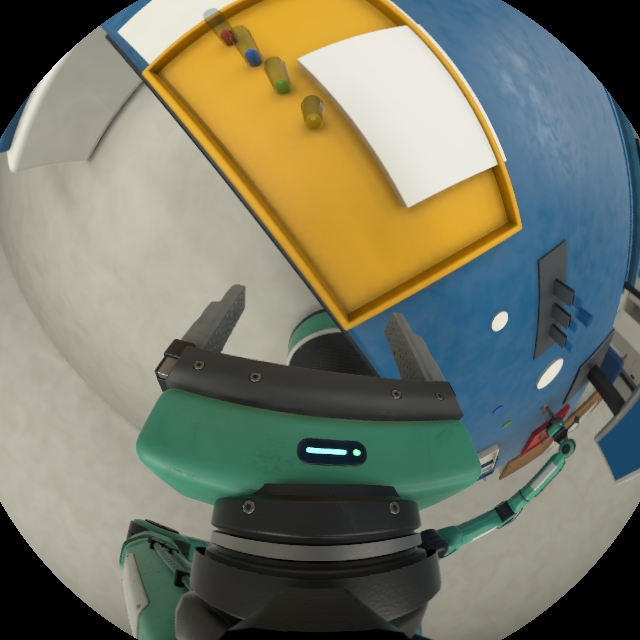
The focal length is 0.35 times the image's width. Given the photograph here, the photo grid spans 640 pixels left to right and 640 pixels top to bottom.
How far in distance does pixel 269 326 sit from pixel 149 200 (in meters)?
1.092

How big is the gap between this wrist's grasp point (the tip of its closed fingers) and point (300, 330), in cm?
100.5

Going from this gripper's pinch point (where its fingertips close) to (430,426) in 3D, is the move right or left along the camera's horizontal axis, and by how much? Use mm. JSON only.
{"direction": "right", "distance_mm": 39}

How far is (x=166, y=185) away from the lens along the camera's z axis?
33.47 inches

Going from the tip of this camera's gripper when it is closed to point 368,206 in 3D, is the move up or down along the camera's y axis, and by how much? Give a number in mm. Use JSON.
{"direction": "up", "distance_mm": 110}

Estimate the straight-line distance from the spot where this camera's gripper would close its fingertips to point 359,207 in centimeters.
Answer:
12.4

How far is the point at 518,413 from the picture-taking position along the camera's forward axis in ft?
1.648

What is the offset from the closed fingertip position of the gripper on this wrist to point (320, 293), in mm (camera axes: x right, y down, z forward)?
(2, -21, 73)

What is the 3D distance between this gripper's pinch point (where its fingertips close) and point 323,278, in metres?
0.094

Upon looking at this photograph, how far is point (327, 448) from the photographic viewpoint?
5.2cm

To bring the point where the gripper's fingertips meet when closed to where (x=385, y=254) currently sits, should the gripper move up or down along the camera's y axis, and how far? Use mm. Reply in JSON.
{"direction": "up", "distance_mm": 66}

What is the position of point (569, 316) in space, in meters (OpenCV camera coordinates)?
(0.479, -0.007, 0.229)

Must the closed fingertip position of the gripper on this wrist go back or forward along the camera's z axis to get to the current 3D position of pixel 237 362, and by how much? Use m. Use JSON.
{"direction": "back", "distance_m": 0.091}

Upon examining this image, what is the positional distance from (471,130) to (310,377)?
0.933ft

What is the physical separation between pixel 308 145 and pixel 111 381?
313.9cm

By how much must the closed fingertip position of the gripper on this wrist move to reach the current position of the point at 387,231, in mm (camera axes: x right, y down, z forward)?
(74, -88, 55)

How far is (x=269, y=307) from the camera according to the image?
1.266 m

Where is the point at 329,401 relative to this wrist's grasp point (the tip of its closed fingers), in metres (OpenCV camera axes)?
(0.004, 0.034, -0.097)

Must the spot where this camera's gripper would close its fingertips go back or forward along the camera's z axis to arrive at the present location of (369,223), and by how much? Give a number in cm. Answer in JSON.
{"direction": "forward", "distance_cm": 5.1}

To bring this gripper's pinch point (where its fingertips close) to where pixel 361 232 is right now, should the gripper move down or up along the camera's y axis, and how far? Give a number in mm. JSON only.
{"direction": "up", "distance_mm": 86}
